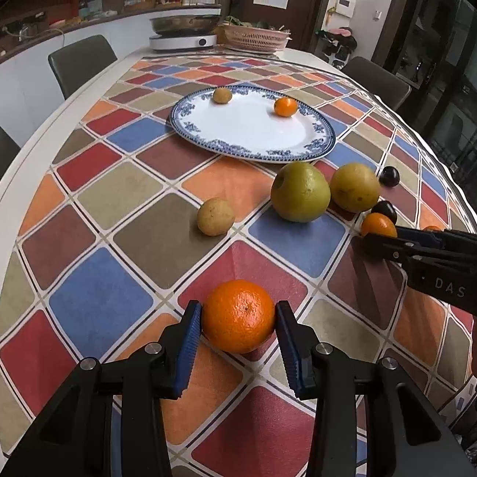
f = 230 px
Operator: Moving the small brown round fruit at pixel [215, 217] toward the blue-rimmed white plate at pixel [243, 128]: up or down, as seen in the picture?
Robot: Up.
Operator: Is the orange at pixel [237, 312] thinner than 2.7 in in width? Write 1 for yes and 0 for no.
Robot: 1
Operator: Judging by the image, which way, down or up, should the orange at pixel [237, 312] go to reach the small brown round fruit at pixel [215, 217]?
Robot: Up.
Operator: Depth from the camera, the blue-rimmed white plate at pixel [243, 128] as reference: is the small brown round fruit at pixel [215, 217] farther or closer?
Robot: Closer.
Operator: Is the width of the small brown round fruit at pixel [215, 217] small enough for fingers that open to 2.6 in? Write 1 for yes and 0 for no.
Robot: 1
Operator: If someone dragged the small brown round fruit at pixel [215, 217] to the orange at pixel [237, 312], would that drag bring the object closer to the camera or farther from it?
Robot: Closer.
